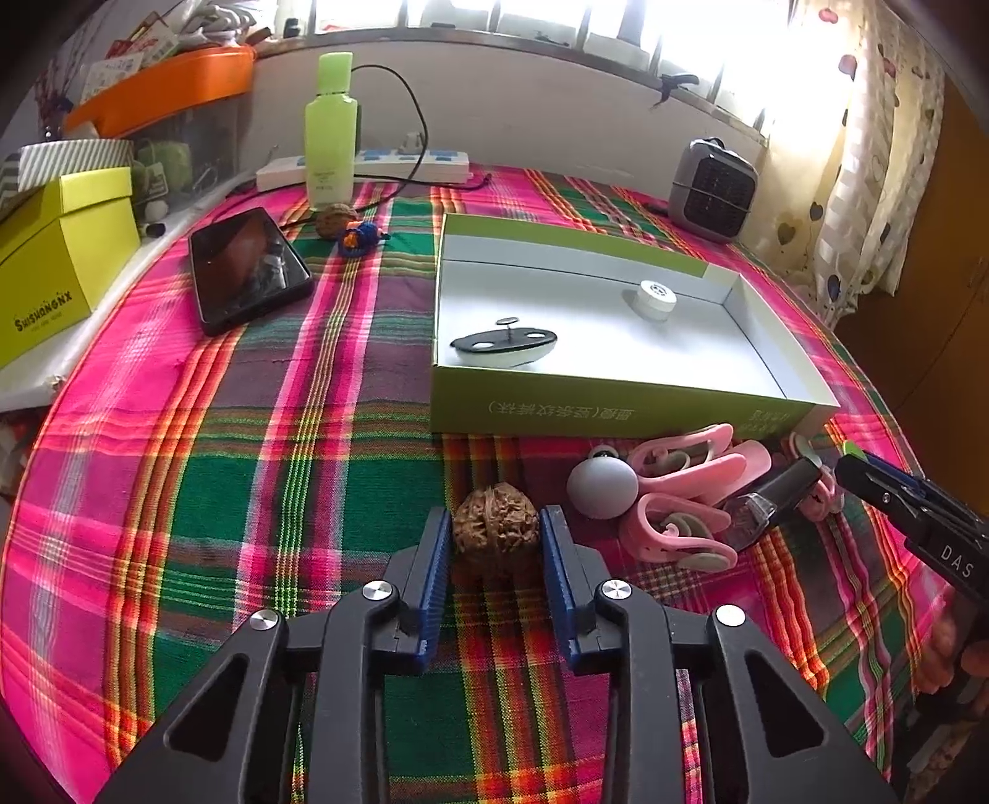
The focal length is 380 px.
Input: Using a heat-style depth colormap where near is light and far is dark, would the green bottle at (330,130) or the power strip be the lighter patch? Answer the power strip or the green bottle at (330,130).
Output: the green bottle
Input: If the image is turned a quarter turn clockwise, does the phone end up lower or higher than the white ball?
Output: higher
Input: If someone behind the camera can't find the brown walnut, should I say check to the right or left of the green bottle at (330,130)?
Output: right
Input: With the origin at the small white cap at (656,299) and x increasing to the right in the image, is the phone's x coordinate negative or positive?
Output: negative
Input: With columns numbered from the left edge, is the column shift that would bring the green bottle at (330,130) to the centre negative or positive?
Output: positive
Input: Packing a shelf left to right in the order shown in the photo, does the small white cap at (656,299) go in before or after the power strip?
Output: after
